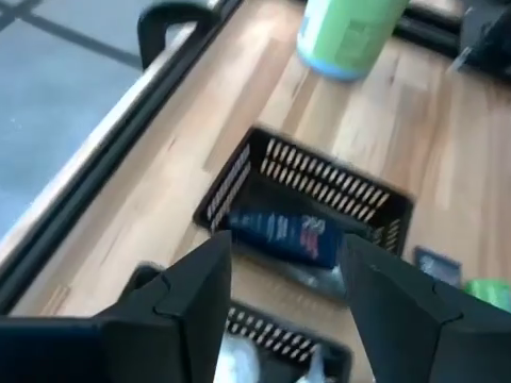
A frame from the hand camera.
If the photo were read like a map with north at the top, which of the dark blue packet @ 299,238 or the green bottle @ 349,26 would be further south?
The dark blue packet.
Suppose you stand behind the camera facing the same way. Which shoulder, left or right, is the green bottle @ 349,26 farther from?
Left.
